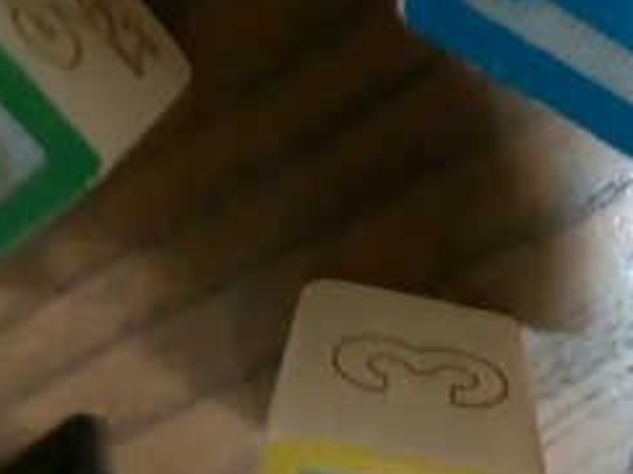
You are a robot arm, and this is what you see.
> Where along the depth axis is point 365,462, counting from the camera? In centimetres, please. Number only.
8.5
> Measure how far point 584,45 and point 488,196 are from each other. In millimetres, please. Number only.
41
